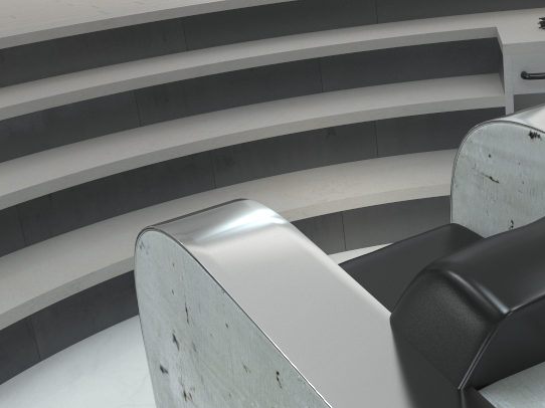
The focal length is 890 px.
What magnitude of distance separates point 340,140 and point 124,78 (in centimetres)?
78

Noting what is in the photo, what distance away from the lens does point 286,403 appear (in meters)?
1.04

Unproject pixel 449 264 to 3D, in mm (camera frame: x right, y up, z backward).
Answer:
(187, -64, -930)

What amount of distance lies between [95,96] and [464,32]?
134 cm

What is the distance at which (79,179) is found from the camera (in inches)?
107

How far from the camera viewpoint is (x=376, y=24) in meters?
3.56

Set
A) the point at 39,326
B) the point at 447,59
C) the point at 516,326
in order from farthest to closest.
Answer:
the point at 447,59
the point at 39,326
the point at 516,326

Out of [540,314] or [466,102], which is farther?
[466,102]

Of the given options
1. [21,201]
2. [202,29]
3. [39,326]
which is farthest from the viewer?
[202,29]

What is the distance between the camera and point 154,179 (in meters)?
2.85

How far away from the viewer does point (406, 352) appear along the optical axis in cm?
101

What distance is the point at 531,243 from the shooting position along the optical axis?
94 cm

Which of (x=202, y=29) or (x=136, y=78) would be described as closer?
(x=136, y=78)

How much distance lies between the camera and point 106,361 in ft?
7.56

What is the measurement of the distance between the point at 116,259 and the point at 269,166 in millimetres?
716

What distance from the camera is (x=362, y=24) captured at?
358cm

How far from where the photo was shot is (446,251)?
161 centimetres

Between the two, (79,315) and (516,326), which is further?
(79,315)

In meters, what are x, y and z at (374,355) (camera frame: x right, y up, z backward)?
(0.12, -0.17, -1.01)

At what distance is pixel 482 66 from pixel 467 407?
8.20 ft

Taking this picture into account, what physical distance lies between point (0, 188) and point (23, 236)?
0.51ft

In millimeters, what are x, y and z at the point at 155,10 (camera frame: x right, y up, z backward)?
(-447, 741, -3419)

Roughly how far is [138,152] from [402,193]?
0.84 metres
